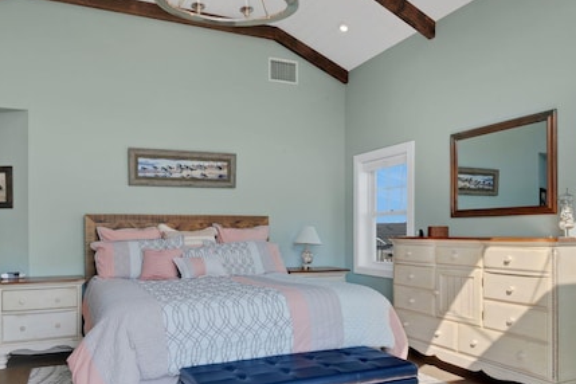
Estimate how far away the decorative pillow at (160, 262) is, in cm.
413.3
